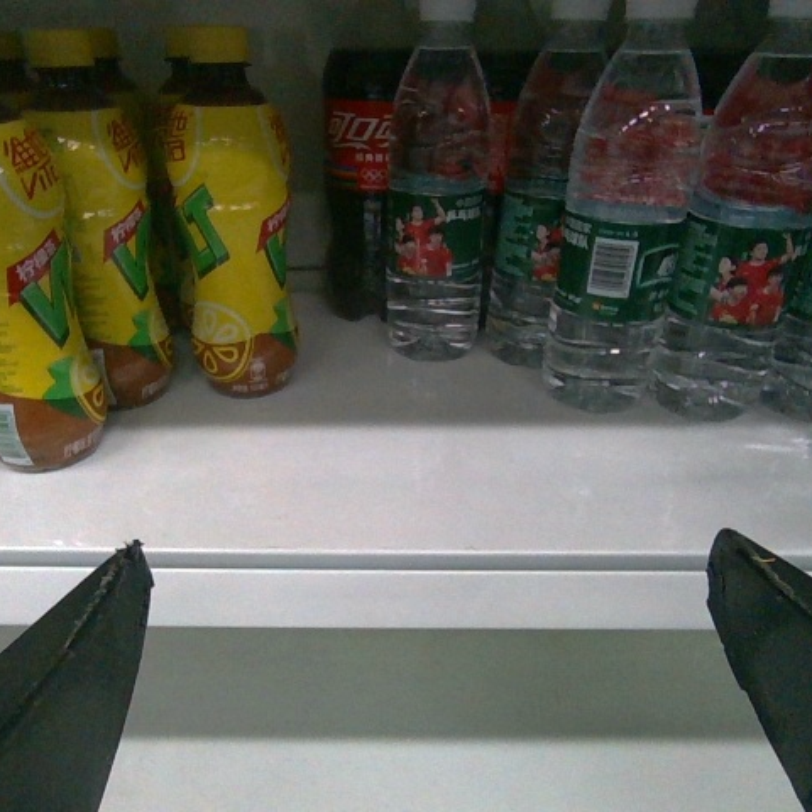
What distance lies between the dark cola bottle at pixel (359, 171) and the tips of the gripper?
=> 41.5 cm
